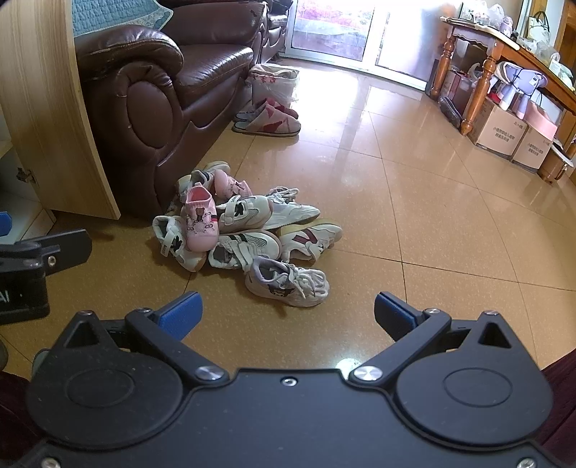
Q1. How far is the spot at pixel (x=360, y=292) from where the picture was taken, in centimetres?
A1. 56.8 centimetres

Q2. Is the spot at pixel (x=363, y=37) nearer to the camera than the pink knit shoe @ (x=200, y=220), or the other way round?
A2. the pink knit shoe @ (x=200, y=220)

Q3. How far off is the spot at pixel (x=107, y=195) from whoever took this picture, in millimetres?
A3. 458 millimetres

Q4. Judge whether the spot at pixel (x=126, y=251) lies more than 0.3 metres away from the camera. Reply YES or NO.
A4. YES

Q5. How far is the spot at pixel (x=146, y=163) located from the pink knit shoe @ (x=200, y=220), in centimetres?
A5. 18.4 centimetres

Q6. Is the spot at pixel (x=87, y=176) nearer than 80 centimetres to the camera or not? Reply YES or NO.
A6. YES

